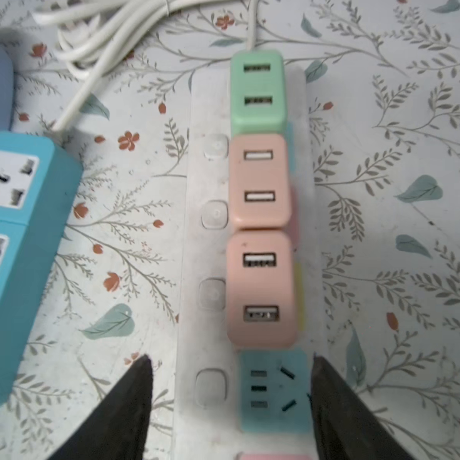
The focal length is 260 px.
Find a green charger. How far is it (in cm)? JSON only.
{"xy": [256, 67], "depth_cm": 12.3}
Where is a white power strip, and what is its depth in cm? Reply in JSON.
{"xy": [208, 433], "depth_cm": 12.3}
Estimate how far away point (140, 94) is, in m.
0.21
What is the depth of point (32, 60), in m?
0.23
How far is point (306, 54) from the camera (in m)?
0.22
